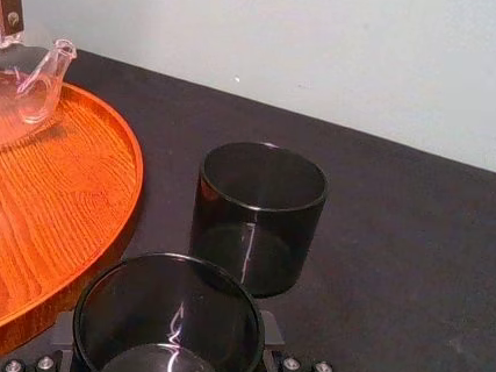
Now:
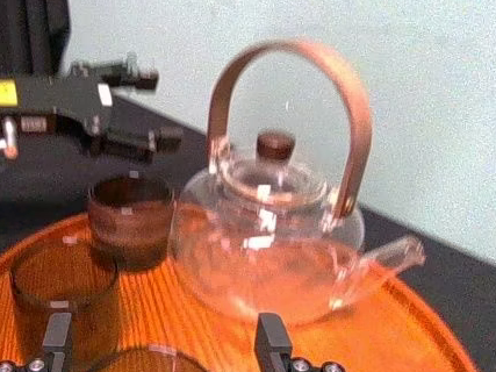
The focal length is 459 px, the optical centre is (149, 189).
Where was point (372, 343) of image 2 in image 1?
[70, 151]
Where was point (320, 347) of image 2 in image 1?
[23, 163]
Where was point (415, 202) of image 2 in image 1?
[145, 48]
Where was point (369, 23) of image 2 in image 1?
out of view
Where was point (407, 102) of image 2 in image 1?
out of view
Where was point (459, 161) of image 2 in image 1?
[167, 0]
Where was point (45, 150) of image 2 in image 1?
out of view
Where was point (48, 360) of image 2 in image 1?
on the gripper
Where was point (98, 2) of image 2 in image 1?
out of view
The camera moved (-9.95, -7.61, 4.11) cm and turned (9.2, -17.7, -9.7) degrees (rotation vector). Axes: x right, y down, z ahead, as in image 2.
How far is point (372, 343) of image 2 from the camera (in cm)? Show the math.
Match in image 1: (70, 151)
Lens distortion: small
Corrected for the turn = (70, 151) rotated by (-9.2, 17.7, 9.7) degrees = (214, 224)
Disparity in x = 214 - 372 = -158 px
Pixels from centre = 214 - 149 = 65 px
Depth = (focal length × move right - pixels from centre × move ahead) / disparity = (459 × (-9.95) - 65 × 4.11) / (-158) = (-4567.05 - 267.15) / (-158) = -4834.2 / (-158) = 30.6 cm
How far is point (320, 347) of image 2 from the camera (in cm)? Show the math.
Match in image 1: (23, 163)
Lens distortion: small
Corrected for the turn = (23, 163) rotated by (-9.2, 17.7, 9.7) degrees = (167, 228)
Disparity in x = 167 - 320 = -153 px
Pixels from centre = 167 - 149 = 18 px
Depth = (focal length × move right - pixels from centre × move ahead) / disparity = (459 × (-9.95) - 18 × 4.11) / (-153) = (-4567.05 - 73.98) / (-153) = -4641.03 / (-153) = 30.3 cm
